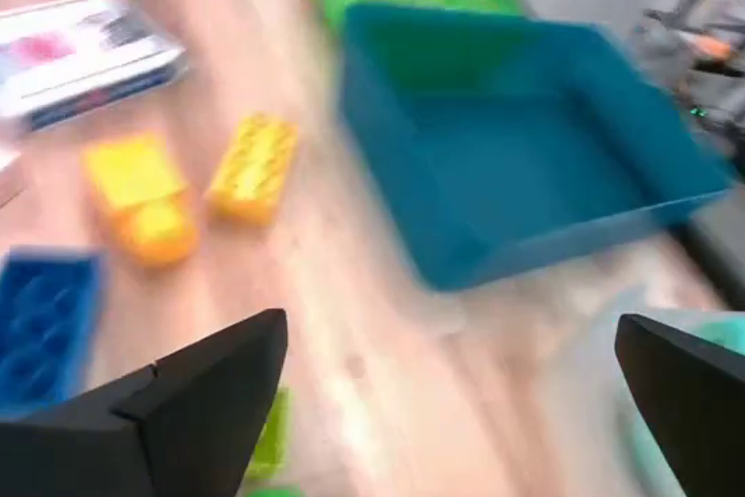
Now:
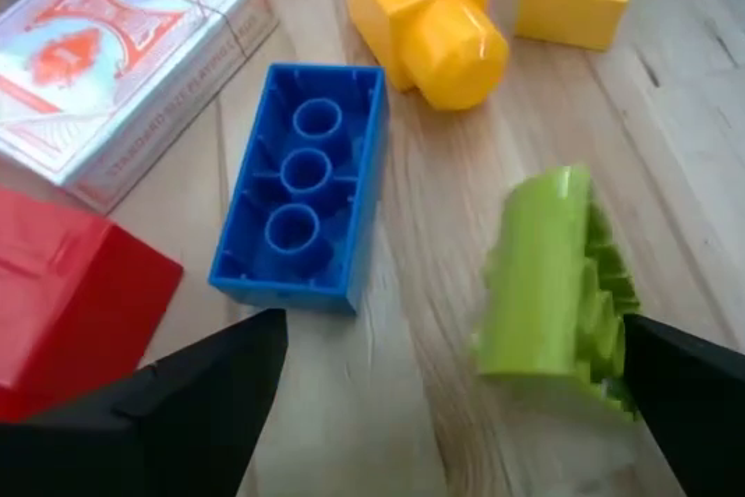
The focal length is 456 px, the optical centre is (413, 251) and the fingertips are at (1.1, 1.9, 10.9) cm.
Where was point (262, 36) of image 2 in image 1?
[9, 197]
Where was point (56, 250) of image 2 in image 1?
out of view
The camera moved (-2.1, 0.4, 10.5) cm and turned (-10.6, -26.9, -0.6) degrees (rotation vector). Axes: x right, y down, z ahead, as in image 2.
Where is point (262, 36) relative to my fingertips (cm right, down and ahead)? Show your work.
Same point in image 1: (9, 197)
Lens distortion: small
With the camera's turn undone = (9, 197) rotated by (10.6, 26.9, 0.6) degrees = (288, 128)
Shift in y = 128 - 36 = 92 px
Pixels from centre = 128 - 251 = -123 px
Depth = (focal length × move down - pixels from centre × move ahead) / shift = (456 × 0.4 - (-123) × 10.5) / 92 = (182.4 - (-1291.5)) / 92 = 1473.9 / 92 = 16.0 cm
Right of the camera = (x - centre x) × depth / focal length = (262 - 413) × 16.0 / 456 = -5.3 cm
Down from the camera = (y - centre y) × depth / focal length = (36 - 251) × 16.0 / 456 = -7.5 cm
Offset = (right, down, depth) - fingertips = (-5.3, -7.5, 16.0) - (1.1, 1.9, 10.9) = (-6.4, -9.4, 5.1) cm
Between the fingers? no
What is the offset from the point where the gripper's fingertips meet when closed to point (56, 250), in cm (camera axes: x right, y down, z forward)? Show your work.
Same point in image 1: out of view, so can't triangulate
Depth by eye ≈ 10.0 cm
Right of the camera = (x - centre x) × depth / focal length = (56 - 413) × 10.0 / 456 = -7.8 cm
Down from the camera = (y - centre y) × depth / focal length = (250 - 251) × 10.0 / 456 = 0.0 cm
Offset = (right, down, depth) - fingertips = (-7.8, 0.0, 10.0) - (1.1, 1.9, 10.9) = (-8.9, -1.9, -0.9) cm
Between the fingers? no
